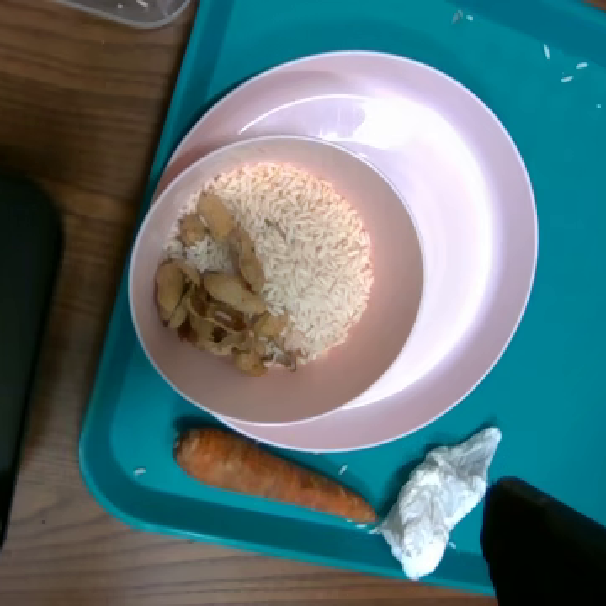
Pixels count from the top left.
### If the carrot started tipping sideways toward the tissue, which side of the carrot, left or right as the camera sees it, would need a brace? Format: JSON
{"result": "right"}

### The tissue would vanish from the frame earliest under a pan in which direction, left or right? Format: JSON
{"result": "left"}

